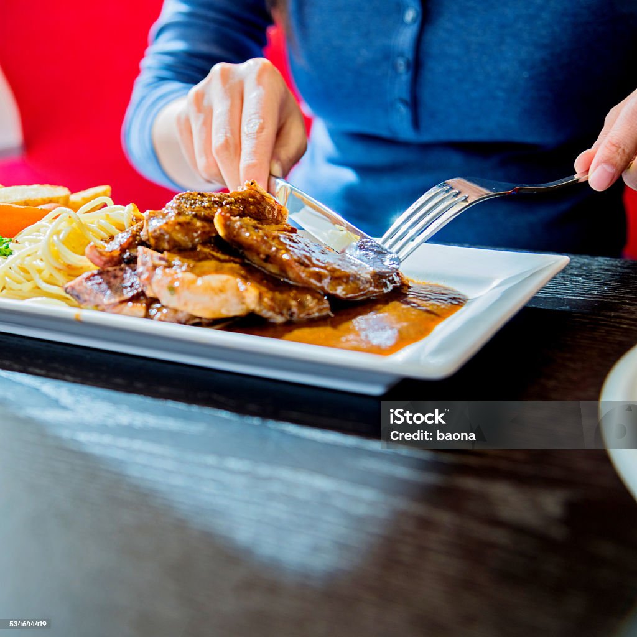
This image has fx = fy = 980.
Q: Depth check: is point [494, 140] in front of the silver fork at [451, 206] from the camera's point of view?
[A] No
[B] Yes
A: [A] No
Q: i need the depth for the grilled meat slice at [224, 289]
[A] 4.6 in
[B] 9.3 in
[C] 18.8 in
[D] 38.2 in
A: [C] 18.8 in
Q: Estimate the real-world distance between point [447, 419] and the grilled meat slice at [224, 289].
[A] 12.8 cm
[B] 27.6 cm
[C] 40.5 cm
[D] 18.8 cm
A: [A] 12.8 cm
